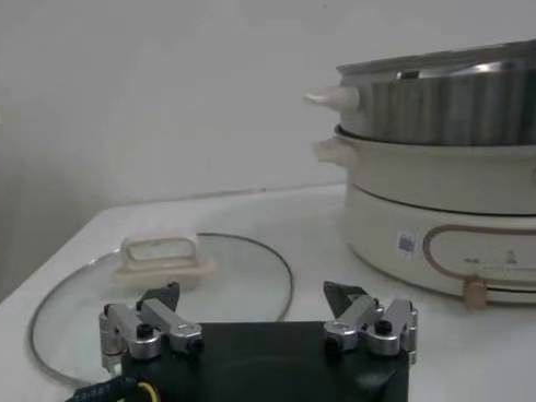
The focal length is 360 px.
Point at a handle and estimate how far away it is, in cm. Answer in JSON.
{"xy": [338, 98], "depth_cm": 36.4}
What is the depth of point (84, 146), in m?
0.72
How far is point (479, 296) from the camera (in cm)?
30.2
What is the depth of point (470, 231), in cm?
29.9
